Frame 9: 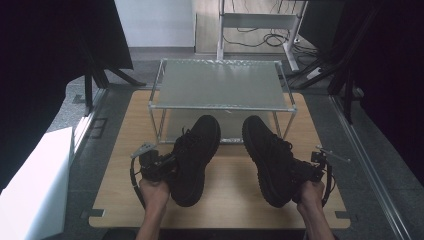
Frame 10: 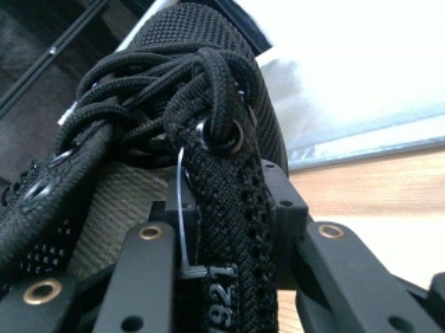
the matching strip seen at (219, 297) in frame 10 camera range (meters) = 0.069
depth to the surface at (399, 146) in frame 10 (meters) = 0.241
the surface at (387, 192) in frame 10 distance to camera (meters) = 0.232
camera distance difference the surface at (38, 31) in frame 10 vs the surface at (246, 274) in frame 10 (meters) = 1.154
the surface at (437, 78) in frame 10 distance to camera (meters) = 0.259
